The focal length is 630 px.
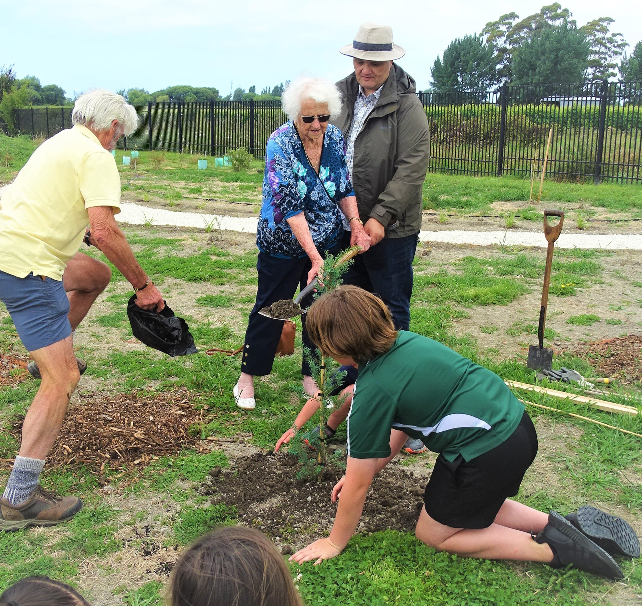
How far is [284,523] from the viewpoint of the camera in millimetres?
2944

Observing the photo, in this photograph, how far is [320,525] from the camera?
2.92 metres

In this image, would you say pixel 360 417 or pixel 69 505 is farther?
pixel 69 505

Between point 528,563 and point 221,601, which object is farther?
point 528,563

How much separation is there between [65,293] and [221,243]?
5965 mm

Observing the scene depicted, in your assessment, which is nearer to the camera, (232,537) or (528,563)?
(232,537)

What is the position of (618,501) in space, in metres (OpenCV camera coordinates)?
(1.47, 0.97, 3.13)

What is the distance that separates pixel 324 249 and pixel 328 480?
1386 millimetres

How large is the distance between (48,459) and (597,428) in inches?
125

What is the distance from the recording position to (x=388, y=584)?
245cm

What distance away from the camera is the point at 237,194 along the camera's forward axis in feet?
47.0

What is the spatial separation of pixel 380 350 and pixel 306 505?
1.06 meters

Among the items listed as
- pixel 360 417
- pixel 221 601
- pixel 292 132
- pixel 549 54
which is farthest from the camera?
pixel 549 54

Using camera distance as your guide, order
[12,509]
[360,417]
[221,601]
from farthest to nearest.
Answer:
[12,509], [360,417], [221,601]

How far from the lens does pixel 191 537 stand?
2.83m

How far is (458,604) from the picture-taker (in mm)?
2385

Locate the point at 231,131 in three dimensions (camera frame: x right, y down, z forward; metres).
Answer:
(-3.62, -6.90, 25.41)

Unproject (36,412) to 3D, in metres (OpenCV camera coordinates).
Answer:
(-1.31, 0.50, 2.90)

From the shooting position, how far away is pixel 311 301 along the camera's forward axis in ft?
12.6

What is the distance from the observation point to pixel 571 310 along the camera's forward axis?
6.11 m

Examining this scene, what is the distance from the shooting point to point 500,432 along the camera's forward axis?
2.46 m

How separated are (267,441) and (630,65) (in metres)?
47.9

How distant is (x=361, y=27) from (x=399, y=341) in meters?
2.17
